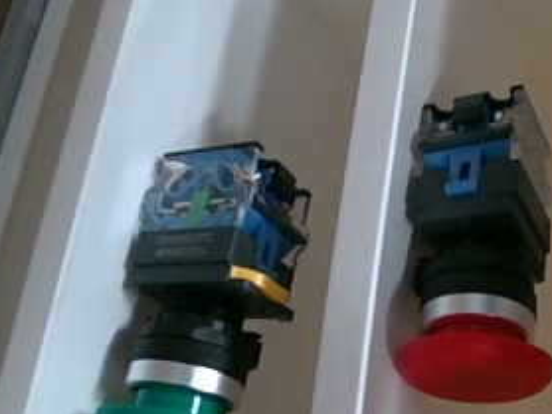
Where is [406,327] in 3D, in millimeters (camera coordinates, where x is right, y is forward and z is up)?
(32, 186, -30)

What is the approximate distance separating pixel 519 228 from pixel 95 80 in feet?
0.372

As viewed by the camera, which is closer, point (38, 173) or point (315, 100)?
point (38, 173)

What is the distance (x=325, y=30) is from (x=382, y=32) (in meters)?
0.083

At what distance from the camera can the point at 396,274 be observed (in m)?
0.182

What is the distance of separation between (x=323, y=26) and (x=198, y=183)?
99mm

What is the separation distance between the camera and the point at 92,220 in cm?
19.6

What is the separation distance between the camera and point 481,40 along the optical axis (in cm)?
24.0

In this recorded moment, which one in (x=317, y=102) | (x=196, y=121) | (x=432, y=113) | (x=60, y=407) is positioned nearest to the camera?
(x=60, y=407)

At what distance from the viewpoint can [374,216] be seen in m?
0.177

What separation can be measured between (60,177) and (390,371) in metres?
0.094

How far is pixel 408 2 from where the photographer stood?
0.199 metres

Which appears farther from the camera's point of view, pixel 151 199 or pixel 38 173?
pixel 38 173

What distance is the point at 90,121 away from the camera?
0.201 meters

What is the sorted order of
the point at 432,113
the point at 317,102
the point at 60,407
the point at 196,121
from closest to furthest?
the point at 60,407, the point at 432,113, the point at 196,121, the point at 317,102

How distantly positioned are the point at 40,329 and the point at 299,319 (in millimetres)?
69

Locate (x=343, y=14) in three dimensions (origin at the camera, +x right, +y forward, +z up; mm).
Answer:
(24, 274, 67)

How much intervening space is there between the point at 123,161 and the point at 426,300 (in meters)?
0.086

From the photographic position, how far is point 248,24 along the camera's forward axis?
0.823 feet

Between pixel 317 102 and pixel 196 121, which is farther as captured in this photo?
pixel 317 102

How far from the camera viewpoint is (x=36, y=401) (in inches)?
6.97

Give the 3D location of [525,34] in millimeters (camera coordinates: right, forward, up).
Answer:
(87, 264, 60)

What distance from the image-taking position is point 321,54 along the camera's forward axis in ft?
0.912
